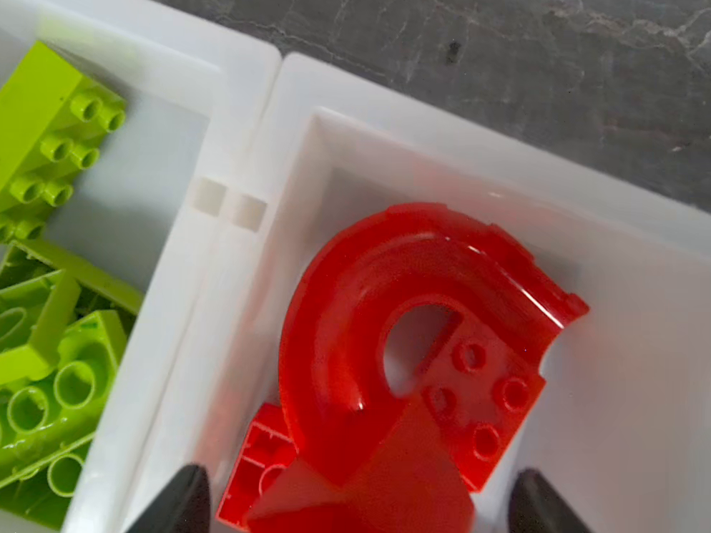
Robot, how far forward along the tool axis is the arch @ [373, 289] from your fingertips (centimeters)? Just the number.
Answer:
3.8
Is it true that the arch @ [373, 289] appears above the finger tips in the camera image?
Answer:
yes
